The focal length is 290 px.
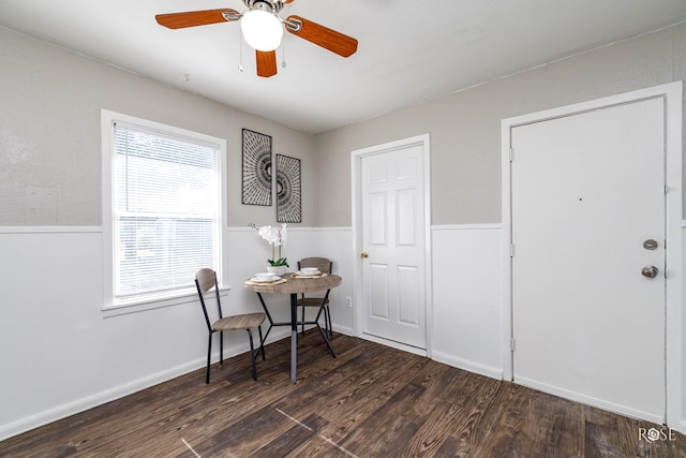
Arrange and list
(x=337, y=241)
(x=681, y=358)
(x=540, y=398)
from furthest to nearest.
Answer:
(x=337, y=241) > (x=540, y=398) > (x=681, y=358)

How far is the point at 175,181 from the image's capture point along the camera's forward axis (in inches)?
98.2

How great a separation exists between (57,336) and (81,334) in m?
0.12

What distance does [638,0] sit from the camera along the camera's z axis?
157cm

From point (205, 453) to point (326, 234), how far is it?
94.4 inches

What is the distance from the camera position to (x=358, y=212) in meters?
3.33

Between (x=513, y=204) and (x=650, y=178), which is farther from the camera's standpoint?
(x=513, y=204)

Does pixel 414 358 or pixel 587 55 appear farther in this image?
pixel 414 358

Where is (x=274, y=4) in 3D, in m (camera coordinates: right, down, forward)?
(-0.31, -1.03, 1.36)

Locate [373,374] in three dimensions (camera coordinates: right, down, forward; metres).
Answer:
(0.26, 1.22, 2.46)

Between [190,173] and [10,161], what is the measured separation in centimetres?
105

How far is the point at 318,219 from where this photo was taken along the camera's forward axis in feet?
12.2

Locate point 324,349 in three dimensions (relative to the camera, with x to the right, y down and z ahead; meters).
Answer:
(-0.19, 1.22, 2.97)

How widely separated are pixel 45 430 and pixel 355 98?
3.22m

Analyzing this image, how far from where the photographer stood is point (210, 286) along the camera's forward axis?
2.53 meters

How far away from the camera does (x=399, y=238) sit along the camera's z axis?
3.04 m

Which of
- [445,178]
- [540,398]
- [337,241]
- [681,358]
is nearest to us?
[681,358]

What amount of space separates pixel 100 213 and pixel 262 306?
5.33 ft

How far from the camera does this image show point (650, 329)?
1.83m

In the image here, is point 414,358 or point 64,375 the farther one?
point 414,358

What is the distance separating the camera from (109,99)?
212cm

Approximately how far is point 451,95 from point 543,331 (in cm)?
206

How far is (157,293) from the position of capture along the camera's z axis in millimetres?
2398
